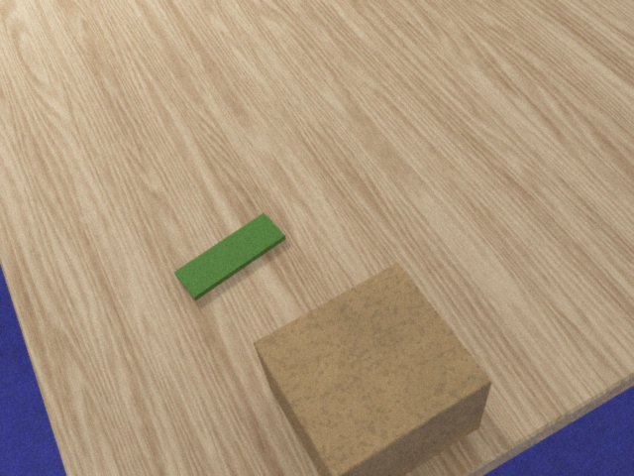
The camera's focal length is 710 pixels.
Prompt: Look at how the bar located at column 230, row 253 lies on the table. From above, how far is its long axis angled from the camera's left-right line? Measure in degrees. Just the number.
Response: 38

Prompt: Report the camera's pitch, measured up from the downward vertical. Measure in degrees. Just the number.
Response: 35

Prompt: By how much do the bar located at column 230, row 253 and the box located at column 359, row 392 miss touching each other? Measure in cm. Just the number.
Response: 10

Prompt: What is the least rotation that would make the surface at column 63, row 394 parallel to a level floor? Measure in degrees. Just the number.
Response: 0

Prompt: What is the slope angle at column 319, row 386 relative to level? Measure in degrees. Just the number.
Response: 0

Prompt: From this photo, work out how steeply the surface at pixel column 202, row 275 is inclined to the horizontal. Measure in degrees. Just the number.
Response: 0

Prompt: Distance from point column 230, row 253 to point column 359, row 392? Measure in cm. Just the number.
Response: 19

